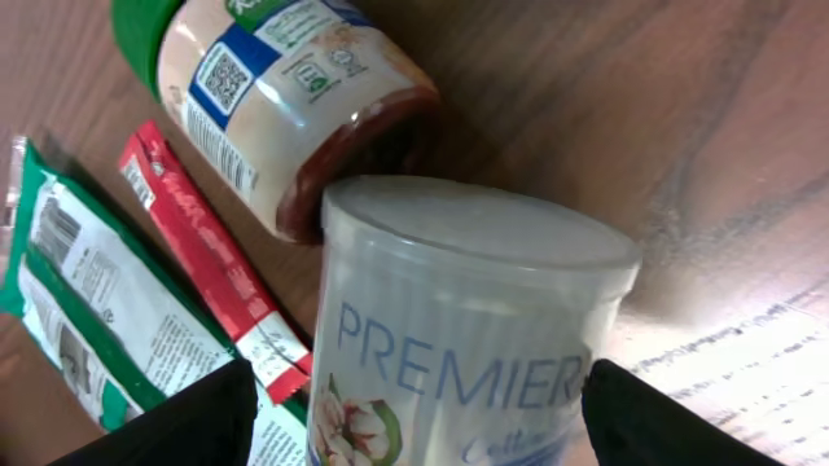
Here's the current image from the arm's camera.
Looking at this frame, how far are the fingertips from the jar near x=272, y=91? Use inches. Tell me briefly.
2.9 inches, roughly.
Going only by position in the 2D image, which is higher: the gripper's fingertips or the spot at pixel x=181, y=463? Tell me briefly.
The gripper's fingertips are higher in the 2D image.
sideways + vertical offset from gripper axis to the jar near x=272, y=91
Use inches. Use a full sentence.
The gripper should go 1.3 inches to the left and 2.3 inches up.
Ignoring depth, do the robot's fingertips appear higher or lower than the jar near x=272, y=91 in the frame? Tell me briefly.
In the frame, the robot's fingertips appear lower than the jar near x=272, y=91.
